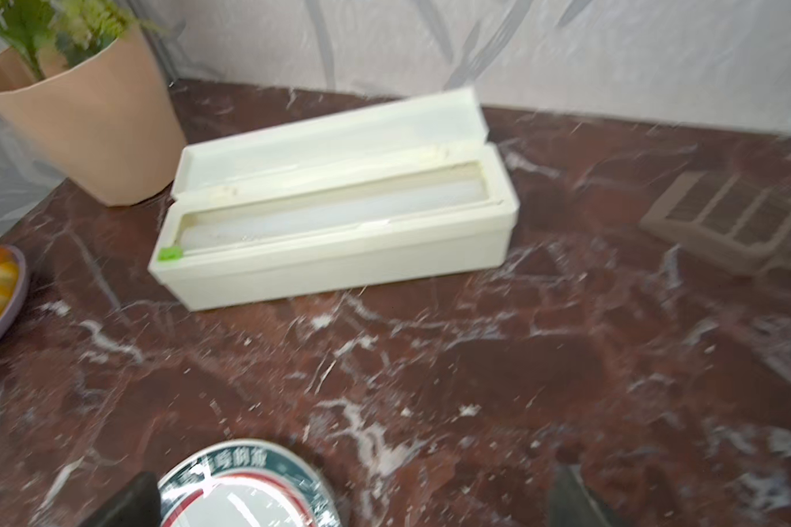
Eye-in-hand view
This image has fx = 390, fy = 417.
- From the tips of the fingers, how far is it to the brown scoop?
A: 1.479 m
B: 2.755 m
C: 0.427 m
D: 0.794 m
- C
